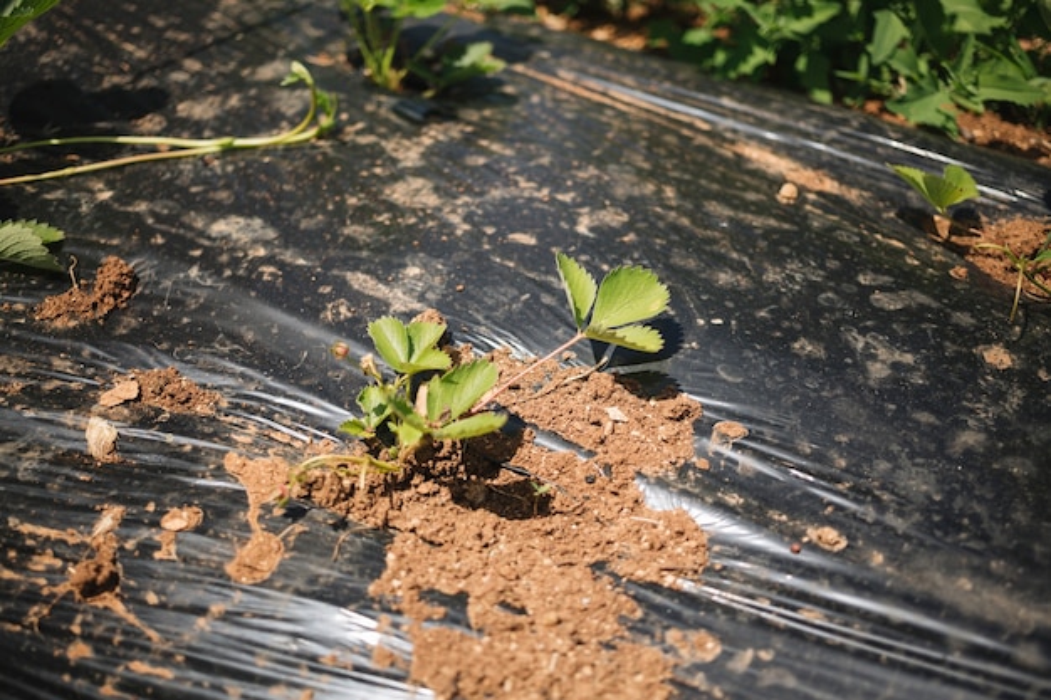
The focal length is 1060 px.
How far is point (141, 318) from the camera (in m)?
0.53
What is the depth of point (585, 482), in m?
0.46
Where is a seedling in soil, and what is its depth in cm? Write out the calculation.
Pixel: (477, 378)
Opposite edges: (292, 472), (662, 284)
Size in pixels = √((662 − 292)² + (472 − 284)²) = 415 px
True size ≈ 18.0 cm
Depth = focal length × true size / size in pixels = 1060 × 18.0 / 415 = 46.0 cm
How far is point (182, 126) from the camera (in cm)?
64.7
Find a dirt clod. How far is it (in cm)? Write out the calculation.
Pixel: (91, 297)
Opposite edges: (37, 319), (135, 274)
Size in pixels = √((135 − 37)² + (319 − 274)²) = 108 px
True size ≈ 5.3 cm
Depth = focal length × true size / size in pixels = 1060 × 5.3 / 108 = 52.0 cm
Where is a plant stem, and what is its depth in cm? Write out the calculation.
Pixel: (524, 371)
Opposite edges: (469, 412), (583, 334)
Size in pixels = √((583 − 469)² + (412 − 334)²) = 138 px
True size ≈ 6.2 cm
Depth = focal length × true size / size in pixels = 1060 × 6.2 / 138 = 47.6 cm
